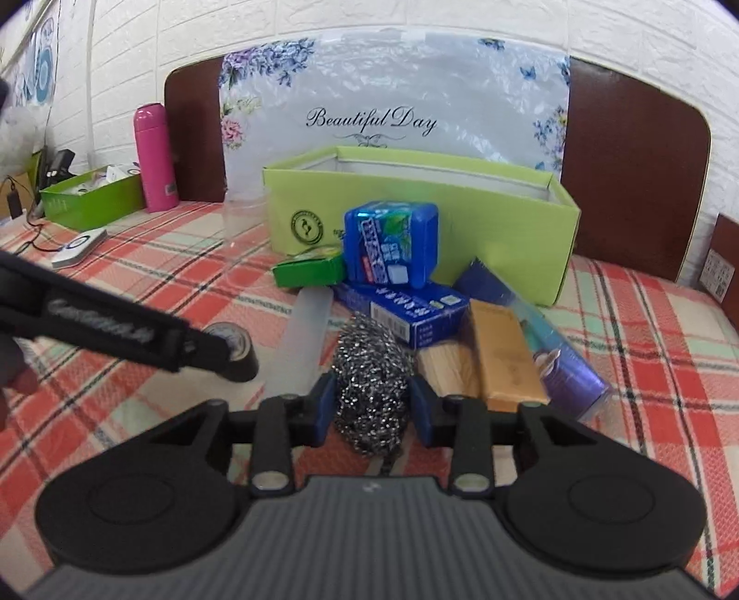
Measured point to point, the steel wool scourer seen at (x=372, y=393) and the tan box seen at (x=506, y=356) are 7.1 centimetres apart.
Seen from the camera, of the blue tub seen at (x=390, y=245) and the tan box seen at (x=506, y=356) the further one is the blue tub.
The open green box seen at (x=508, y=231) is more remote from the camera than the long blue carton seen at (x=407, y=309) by 3.5 centimetres.
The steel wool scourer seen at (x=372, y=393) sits 12.7 centimetres from the camera.
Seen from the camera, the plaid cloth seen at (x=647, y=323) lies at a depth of 24.2 centimetres.
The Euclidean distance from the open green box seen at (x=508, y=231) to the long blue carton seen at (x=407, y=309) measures 10.7 centimetres.
